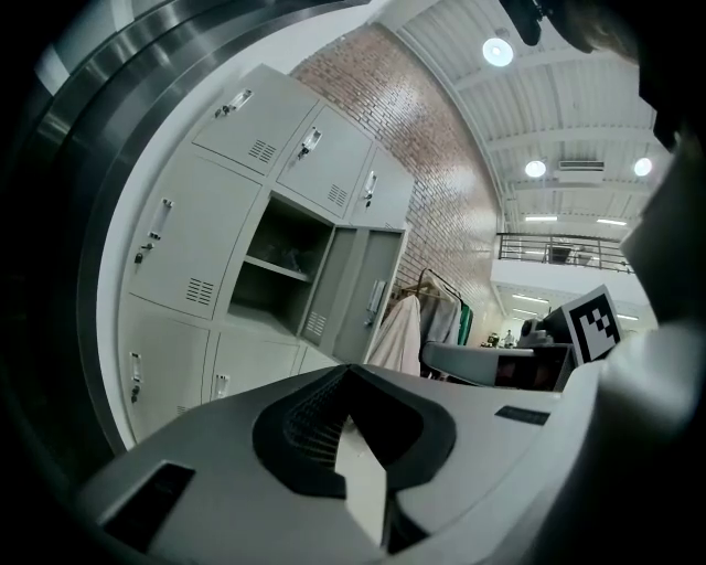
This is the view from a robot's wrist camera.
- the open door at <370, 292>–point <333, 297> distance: 0.12 metres
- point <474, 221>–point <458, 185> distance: 0.97 metres
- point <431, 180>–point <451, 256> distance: 1.05 metres
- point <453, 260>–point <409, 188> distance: 1.82 metres
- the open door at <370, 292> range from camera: 0.46 metres
